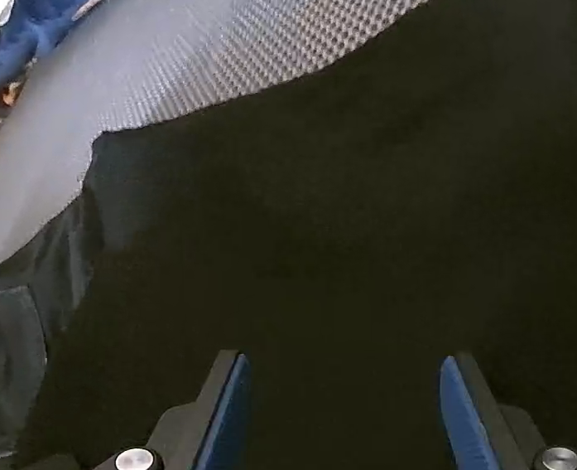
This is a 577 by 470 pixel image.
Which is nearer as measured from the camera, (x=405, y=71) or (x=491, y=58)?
(x=491, y=58)

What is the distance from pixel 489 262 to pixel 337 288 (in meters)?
0.055

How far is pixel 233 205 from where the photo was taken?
0.217m

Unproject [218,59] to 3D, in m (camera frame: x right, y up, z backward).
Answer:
(-0.045, 0.107, -0.301)

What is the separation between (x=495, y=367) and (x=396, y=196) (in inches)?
2.67

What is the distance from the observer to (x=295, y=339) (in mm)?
177

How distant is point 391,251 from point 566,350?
2.65 inches

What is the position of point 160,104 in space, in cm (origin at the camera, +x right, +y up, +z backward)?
(-8.7, 8.7, -32.9)

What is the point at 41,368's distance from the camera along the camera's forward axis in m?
0.288

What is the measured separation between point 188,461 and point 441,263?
0.340 feet

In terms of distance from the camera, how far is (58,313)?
0.291 metres

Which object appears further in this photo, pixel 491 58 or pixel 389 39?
pixel 389 39

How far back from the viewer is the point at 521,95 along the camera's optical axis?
154 millimetres

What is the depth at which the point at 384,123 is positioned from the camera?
18.9 cm

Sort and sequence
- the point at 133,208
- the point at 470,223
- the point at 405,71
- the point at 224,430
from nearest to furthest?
the point at 224,430 → the point at 470,223 → the point at 405,71 → the point at 133,208

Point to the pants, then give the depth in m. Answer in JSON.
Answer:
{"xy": [387, 233], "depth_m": 0.172}

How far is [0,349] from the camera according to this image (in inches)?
12.66

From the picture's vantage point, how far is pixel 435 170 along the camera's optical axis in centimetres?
16.6
